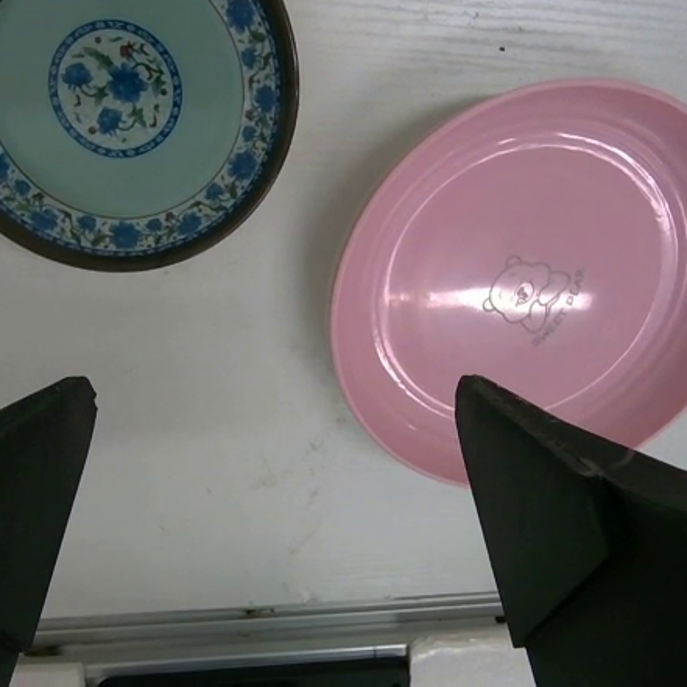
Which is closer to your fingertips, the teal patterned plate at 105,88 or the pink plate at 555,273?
teal patterned plate
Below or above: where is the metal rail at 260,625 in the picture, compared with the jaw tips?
below
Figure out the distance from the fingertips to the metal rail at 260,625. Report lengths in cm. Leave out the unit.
28.0
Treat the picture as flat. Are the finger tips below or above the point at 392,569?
above
